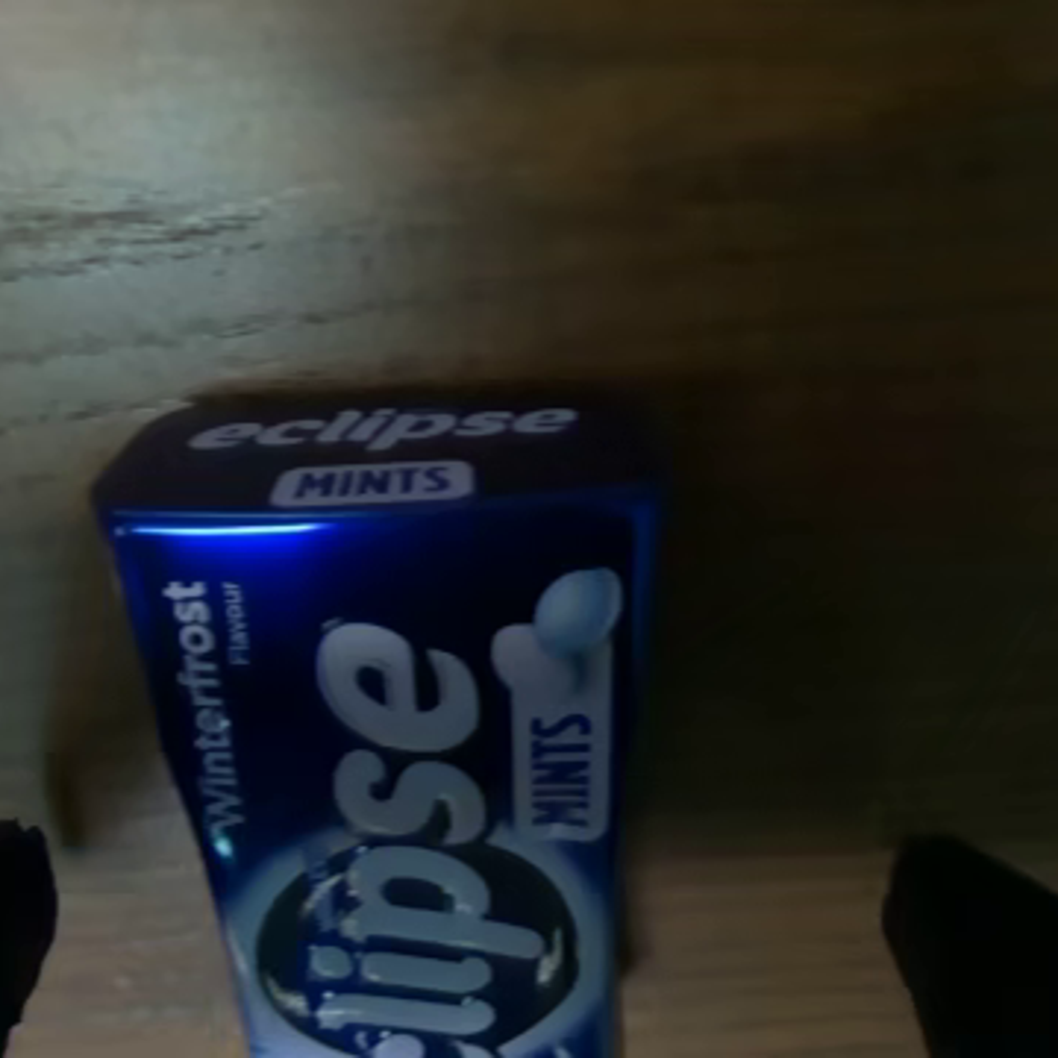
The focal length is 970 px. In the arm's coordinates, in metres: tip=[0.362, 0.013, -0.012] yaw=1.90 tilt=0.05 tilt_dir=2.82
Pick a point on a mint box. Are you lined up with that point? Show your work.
Mint box: at (380, 736)
Where the gripper would land: (482, 833)
Error right in the picture: about -0.008 m
Error up in the picture: about 0.027 m
Picture right, in the arm's axes = (cos(yaw), sin(yaw)) = (cos(1.90), sin(1.90)) = (-0.323, 0.946)
Picture up, in the arm's axes = (-sin(yaw), cos(yaw)) = (-0.946, -0.323)
Move = error right * picture right + error up * picture up = -0.008 * (-0.323, 0.946) + 0.027 * (-0.946, -0.323) = (-0.023, -0.016) m
Goal = tip + move = (0.362, 0.013) + (-0.023, -0.016) = (0.339, -0.003) m
Distance to move = sqrt((-0.023)^2 + (-0.016)^2) = 0.028 m
Lined up (within 0.02 m)? 0.028 >= 0.02, so no
